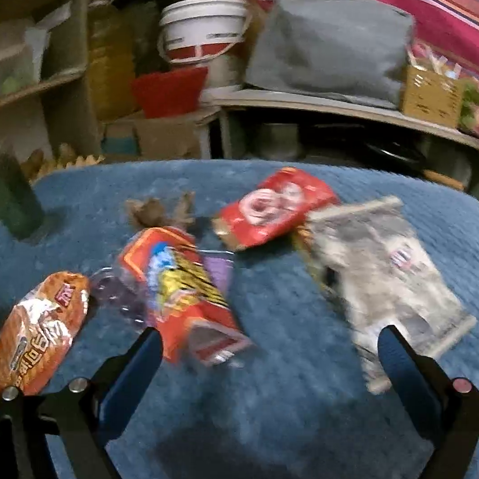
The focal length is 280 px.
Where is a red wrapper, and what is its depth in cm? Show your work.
Location: (281, 201)
Endpoints: (221, 238), (319, 179)
Apparent span = √((319 − 221)² + (238 − 179)²) = 114 px
Actual span ≈ 9.8 cm
Depth = focal length × actual span ÷ apparent span = 280 × 9.8 ÷ 114 = 24.1 cm
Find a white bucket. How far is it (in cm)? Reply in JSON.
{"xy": [201, 29], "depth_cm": 63.1}
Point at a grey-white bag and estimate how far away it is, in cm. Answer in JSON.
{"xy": [329, 41], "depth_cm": 54.4}
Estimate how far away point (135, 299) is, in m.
0.182
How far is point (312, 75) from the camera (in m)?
0.637
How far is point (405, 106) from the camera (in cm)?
55.3
